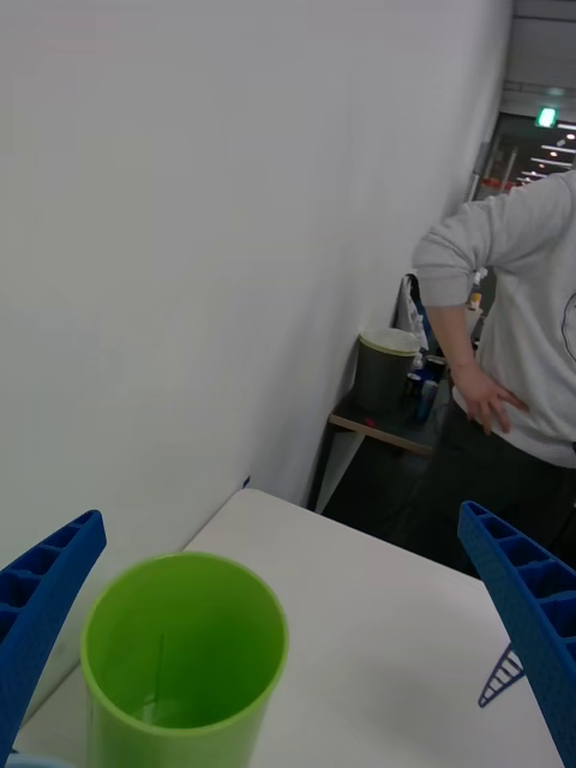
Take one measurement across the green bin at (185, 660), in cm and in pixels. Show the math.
Physical size ≈ 15.1 cm
Edges: (82, 660), (285, 660)
Size in pixels = 285 - 82 = 203 px
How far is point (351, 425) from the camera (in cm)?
154.0
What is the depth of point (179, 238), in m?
0.499
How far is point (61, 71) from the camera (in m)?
0.318
